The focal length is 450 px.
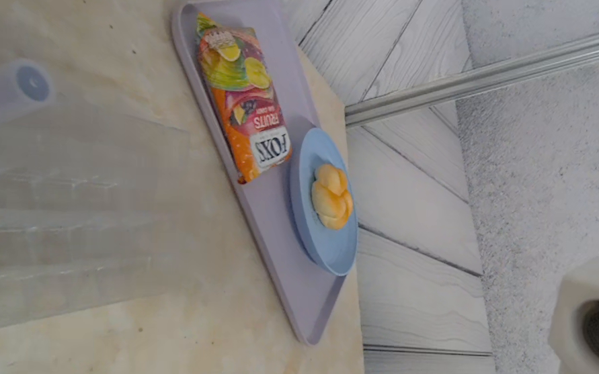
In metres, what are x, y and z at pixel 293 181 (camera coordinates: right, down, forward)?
(-0.002, -0.003, 0.567)

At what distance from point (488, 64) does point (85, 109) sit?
26.87 inches

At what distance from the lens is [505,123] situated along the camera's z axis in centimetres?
81.4

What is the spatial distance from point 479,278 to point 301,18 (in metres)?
0.506

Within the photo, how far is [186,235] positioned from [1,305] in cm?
15.7

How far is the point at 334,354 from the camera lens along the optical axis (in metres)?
0.631

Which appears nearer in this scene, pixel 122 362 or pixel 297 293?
pixel 122 362

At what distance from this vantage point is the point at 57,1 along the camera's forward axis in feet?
1.128

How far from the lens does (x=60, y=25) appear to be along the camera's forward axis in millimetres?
340

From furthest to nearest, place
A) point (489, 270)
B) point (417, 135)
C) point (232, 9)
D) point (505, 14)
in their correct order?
point (417, 135) → point (489, 270) → point (505, 14) → point (232, 9)

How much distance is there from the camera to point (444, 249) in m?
0.796

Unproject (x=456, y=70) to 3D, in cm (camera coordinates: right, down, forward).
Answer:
(31.1, -21.0, 86.5)

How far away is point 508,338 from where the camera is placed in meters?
0.725

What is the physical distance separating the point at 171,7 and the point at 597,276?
0.431m

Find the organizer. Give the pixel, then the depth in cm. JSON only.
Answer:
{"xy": [19, 233], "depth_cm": 27.9}

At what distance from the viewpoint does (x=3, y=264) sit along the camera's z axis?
268mm

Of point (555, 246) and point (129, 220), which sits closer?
point (129, 220)

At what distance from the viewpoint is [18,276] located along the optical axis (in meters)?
0.272
